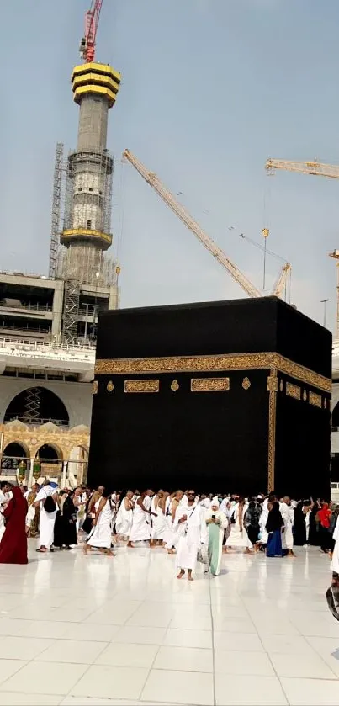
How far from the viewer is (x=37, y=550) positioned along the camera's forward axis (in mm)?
10227

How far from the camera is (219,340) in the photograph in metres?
15.9

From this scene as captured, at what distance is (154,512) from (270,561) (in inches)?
91.0

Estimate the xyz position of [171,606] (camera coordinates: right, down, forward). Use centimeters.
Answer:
(1, 205, 593)

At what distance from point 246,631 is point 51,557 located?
4.97 meters

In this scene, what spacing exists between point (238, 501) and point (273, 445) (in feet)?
9.70

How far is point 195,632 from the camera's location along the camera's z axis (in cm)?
486

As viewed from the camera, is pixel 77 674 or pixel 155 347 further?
pixel 155 347

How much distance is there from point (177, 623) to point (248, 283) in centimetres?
4990

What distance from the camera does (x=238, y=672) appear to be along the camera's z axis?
3.85m

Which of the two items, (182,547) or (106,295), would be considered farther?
(106,295)

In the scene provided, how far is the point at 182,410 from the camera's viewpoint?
1574cm

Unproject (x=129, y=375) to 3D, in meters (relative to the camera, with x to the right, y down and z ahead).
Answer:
(-0.92, 0.52, 16.64)

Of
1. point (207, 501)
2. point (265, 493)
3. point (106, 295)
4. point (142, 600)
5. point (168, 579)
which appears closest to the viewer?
point (142, 600)

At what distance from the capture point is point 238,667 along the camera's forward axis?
3.95m

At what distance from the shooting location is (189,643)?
14.8 feet

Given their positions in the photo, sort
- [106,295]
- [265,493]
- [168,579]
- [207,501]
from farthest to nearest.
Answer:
[106,295] → [265,493] → [207,501] → [168,579]

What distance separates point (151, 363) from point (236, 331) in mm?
2123

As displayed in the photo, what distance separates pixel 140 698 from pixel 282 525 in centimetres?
777

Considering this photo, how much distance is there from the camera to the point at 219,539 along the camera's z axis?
322 inches

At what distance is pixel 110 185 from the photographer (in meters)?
49.3

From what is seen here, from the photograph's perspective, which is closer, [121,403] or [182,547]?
[182,547]

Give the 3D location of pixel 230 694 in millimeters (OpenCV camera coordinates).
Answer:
(285, 1608, 3453)
